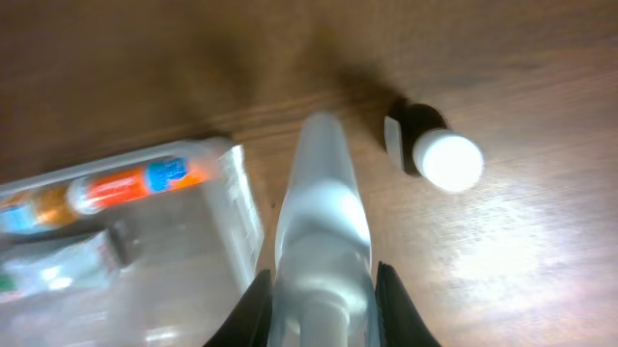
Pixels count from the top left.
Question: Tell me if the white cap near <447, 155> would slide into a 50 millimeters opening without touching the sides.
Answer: yes

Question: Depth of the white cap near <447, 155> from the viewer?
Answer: 166 millimeters

